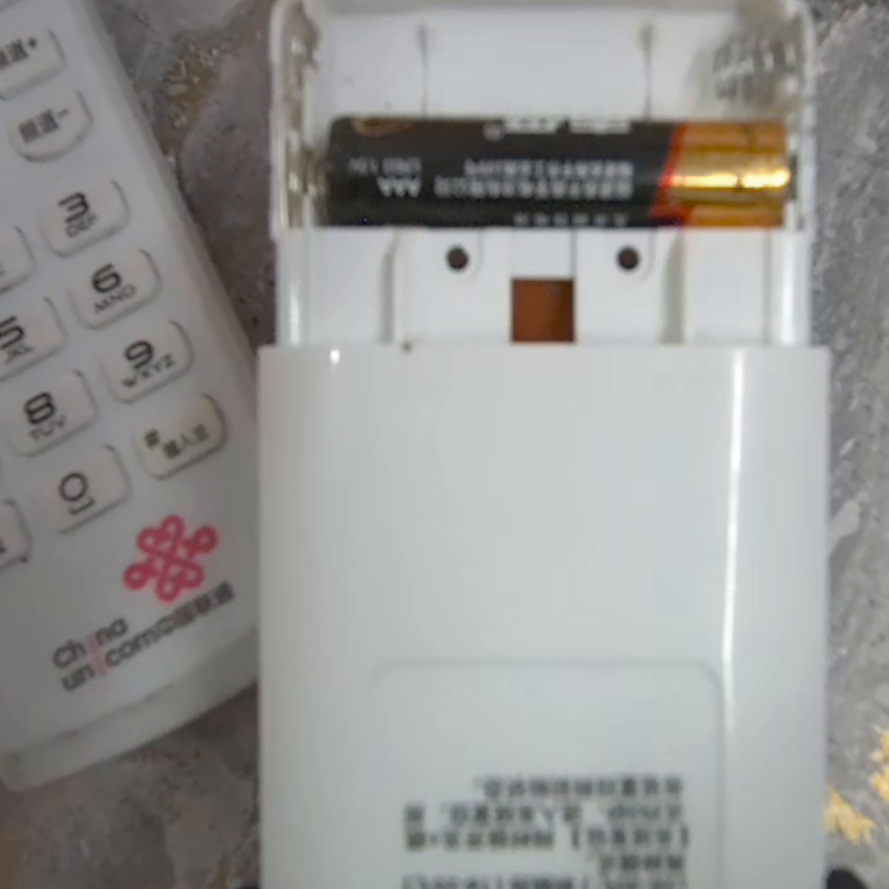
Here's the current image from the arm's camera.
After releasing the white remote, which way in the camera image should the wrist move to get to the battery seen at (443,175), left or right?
right
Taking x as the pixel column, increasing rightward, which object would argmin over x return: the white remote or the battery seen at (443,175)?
the white remote
